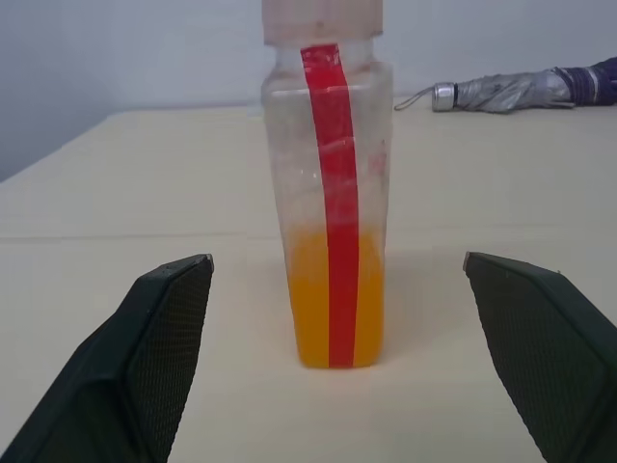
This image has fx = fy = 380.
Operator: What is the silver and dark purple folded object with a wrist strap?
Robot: A folded umbrella
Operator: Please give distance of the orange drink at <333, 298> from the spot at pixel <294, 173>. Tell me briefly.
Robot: ~59 mm
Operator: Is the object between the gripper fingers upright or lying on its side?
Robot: It is standing upright.
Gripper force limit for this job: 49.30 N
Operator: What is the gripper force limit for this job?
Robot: 49.30 N
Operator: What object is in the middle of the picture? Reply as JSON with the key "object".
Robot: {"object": "bottle"}
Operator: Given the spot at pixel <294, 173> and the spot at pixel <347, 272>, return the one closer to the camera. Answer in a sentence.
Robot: I'd say the spot at pixel <294, 173>.
